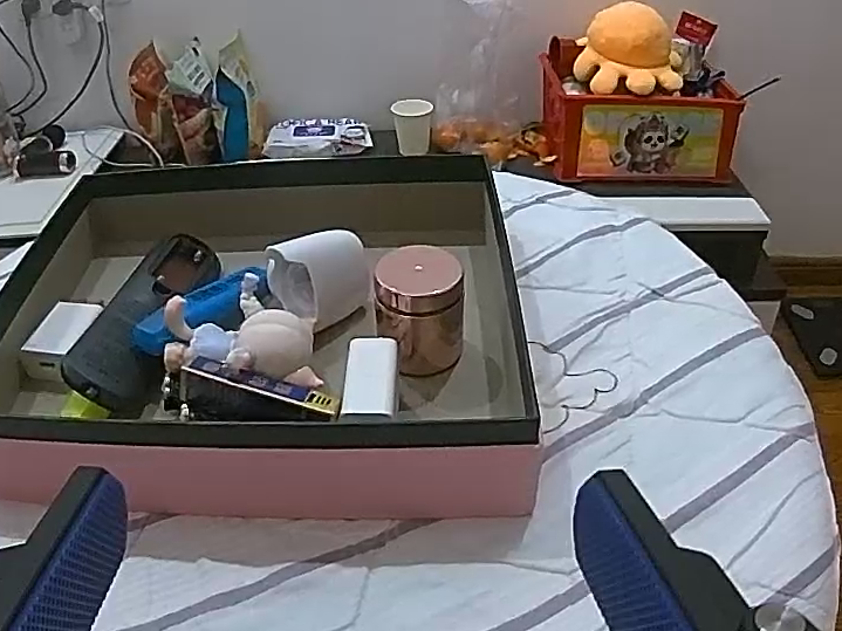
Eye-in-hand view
If one were laid flat on top of the other, which could end up completely hidden from above, the orange plush or the rose-gold jar? Answer in JSON.
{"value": "the rose-gold jar"}
Supposing the image were spun a quarter turn four times, would the orange plush lie to the left or right of the rose-gold jar? Answer in JSON.
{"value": "right"}
If both sat the same distance from one lamp, which of the rose-gold jar or the orange plush would cast the smaller shadow? Answer in JSON.
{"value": "the rose-gold jar"}
If the rose-gold jar had been mistakenly moved to exactly where the orange plush is, which way would it need to go back in the image, left or right? Answer in JSON.
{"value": "left"}
